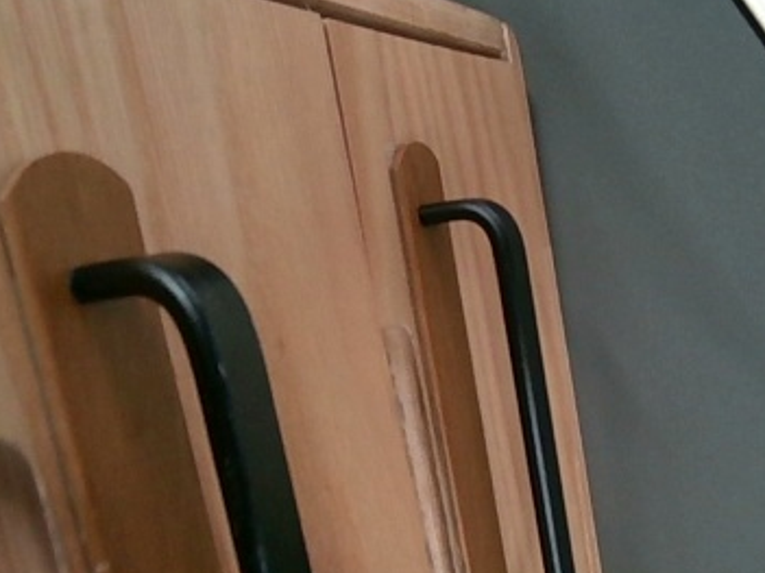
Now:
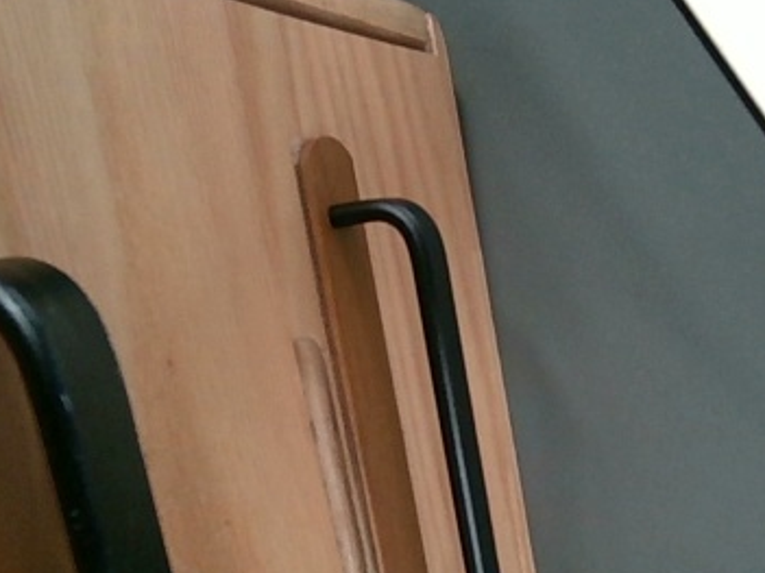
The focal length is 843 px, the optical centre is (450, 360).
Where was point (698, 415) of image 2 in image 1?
[759, 404]
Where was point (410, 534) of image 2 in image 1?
[485, 509]
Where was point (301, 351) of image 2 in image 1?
[391, 338]
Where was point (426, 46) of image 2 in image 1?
[501, 55]
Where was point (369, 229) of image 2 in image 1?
[453, 227]
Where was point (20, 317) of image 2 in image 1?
[185, 300]
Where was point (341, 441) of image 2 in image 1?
[424, 420]
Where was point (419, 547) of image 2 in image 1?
[493, 521]
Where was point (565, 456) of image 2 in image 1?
[629, 443]
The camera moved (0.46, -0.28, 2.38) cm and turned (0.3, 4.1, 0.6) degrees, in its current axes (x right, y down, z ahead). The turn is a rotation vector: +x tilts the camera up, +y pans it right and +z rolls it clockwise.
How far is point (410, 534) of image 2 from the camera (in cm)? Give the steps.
Same point in image 1: (485, 509)
Lens distortion: small
With the camera's turn undone = (485, 509) rotated by (-0.3, -4.1, -0.6) degrees = (426, 513)
Shift in y = 513 − 534 = -21 px
Pixels from centre = 513 − 360 = 153 px
Depth = (focal length × move down − pixels from centre × move ahead) / shift = (843 × (-0.28) − 153 × 2.38) / (-21) = (-236.04 − 364.14) / (-21) = -600.18 / (-21) = 28.6 cm
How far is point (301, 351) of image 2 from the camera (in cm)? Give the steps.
Same point in image 1: (391, 338)
Lens distortion: small
With the camera's turn undone = (391, 338) rotated by (-0.3, -4.1, -0.6) degrees = (330, 343)
Shift in x = 330 − 301 = 29 px
Pixels from centre = 330 − 450 = -120 px
Depth = (focal length × move right − pixels from centre × move ahead) / shift = (843 × 0.46 − (-120) × 2.38) / 29 = (387.78 − (-285.6)) / 29 = 673.38 / 29 = 23.2 cm
